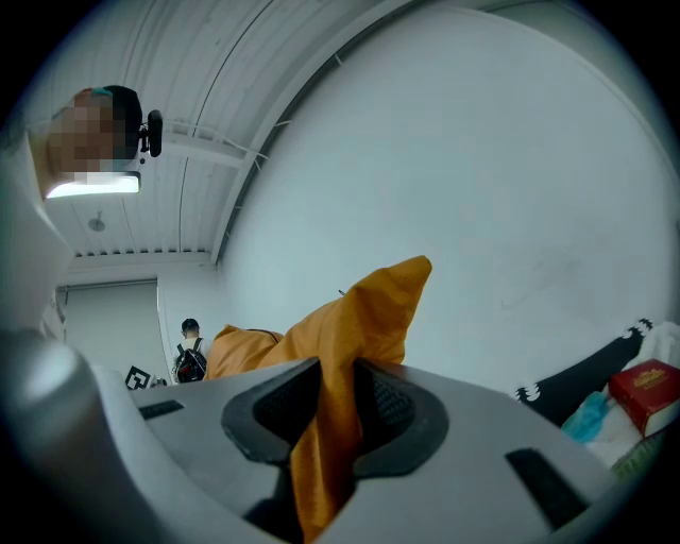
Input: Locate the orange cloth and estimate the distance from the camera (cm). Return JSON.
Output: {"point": [340, 351], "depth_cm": 9.4}
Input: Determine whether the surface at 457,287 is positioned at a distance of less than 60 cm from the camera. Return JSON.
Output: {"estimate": true}
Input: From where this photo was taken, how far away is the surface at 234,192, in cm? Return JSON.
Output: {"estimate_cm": 135.4}
